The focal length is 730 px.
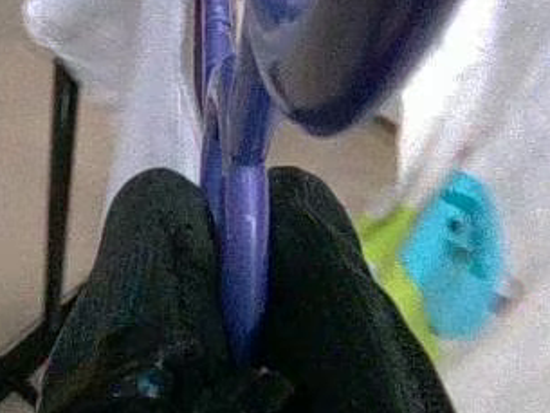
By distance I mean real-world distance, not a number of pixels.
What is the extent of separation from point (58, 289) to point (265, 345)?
755 mm

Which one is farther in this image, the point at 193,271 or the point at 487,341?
the point at 487,341

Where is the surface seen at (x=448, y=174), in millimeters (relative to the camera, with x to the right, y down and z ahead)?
(91, -18, 411)

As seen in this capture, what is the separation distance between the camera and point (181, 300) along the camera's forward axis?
2.65 inches

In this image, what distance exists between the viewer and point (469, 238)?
0.398m

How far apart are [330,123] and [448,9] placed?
0.013 metres

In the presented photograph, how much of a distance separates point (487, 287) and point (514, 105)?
0.299 ft

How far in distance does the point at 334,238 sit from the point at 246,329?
0.043 feet

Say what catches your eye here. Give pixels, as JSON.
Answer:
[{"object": "purple hanger", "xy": [229, 195]}]

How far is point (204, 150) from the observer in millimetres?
95

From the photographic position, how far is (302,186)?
0.083 meters

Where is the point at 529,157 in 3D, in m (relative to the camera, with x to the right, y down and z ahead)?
(0.118, -0.024, 0.366)

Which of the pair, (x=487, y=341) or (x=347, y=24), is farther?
(x=487, y=341)

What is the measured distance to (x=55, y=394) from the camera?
6.3 centimetres

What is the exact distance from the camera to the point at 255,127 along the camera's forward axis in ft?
0.248

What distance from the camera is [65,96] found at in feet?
1.893

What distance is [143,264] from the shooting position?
0.070 metres
